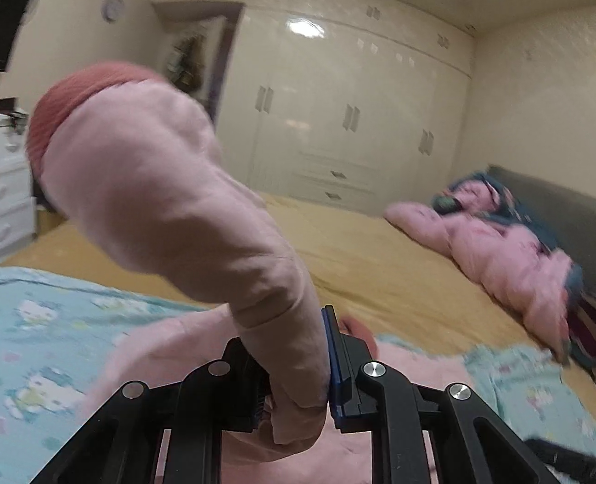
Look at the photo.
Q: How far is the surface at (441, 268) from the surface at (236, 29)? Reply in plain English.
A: Straight-line distance, the surface at (441, 268) to the surface at (236, 29): 267.3 centimeters.
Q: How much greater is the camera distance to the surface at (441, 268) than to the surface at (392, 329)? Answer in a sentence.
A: Behind the surface at (392, 329), at a greater camera distance, sits the surface at (441, 268), by 49.9 centimeters.
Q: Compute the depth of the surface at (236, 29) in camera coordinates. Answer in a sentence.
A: Seen from the camera, the surface at (236, 29) lies at a depth of 211.3 centimeters.
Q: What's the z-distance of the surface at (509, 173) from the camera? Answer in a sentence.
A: Measured from the camera, the surface at (509, 173) is 165.4 centimeters away.
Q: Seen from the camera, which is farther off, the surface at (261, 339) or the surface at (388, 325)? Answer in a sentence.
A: Of the surface at (261, 339) and the surface at (388, 325), the more remote from the camera is the surface at (388, 325).
